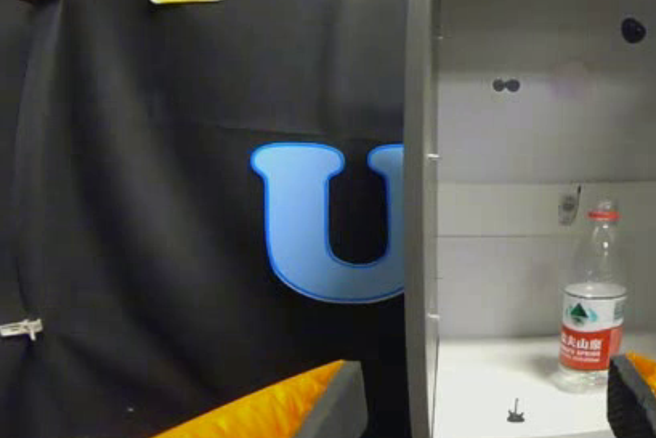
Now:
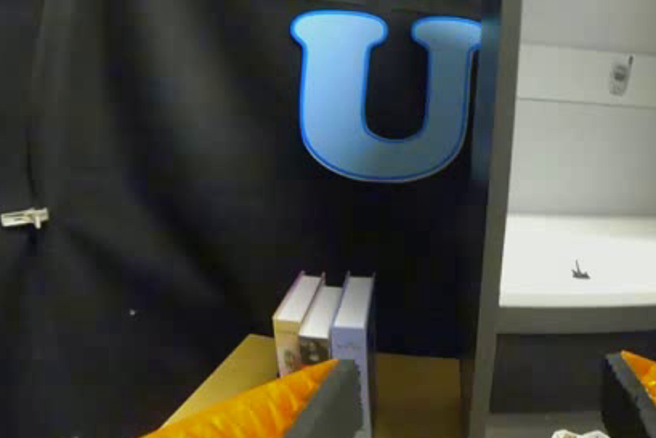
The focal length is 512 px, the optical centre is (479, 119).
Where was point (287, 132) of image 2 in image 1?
[257, 260]
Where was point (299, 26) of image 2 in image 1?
[258, 158]
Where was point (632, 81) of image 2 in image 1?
[582, 209]
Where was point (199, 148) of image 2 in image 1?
[176, 272]
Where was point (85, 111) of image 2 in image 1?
[68, 231]
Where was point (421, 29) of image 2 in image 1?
[376, 158]
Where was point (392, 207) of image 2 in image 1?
[362, 326]
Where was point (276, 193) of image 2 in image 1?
[252, 318]
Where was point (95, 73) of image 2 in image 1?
[73, 195]
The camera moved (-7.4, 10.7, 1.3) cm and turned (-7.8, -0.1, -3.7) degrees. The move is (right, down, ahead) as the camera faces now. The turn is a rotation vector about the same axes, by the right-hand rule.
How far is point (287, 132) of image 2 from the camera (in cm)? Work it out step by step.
Match in image 1: (257, 260)
Lens distortion: too large to triangulate
Estimated depth ≈ 77.8 cm
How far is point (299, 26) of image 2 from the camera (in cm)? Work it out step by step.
Match in image 1: (258, 158)
Lens distortion: too large to triangulate
Estimated depth ≈ 77.1 cm
